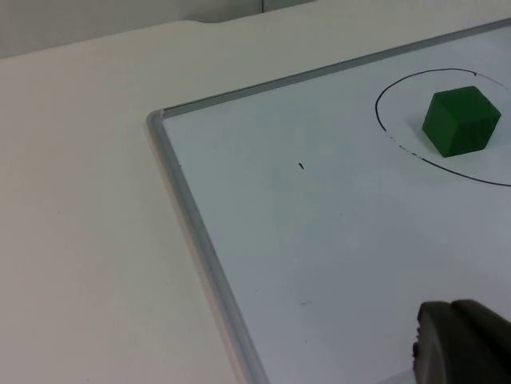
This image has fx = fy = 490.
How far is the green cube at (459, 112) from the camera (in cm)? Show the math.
Real size ≈ 6.8 cm
Edges: (454, 88), (468, 152)
Size in pixels = √((468 − 454)² + (152 − 88)²) = 66 px
Distance = focal length × real size / size in pixels = 490 × 6.8 / 66 = 50.5 cm
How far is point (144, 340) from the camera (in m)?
0.40
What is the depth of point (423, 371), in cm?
11.7
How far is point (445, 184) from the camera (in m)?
0.50
